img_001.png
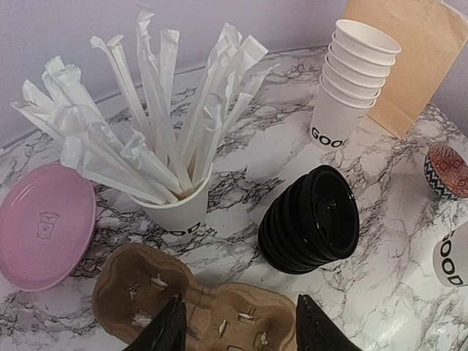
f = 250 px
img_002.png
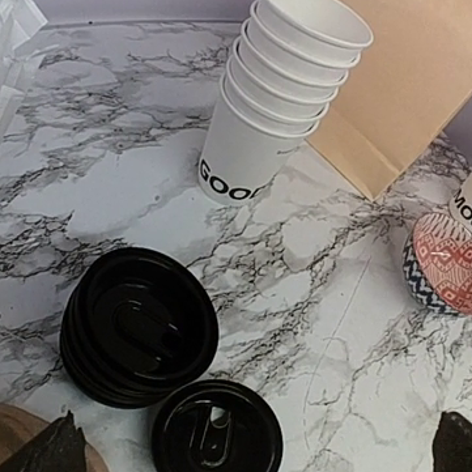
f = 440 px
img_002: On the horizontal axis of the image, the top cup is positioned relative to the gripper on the right.
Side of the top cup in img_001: right.
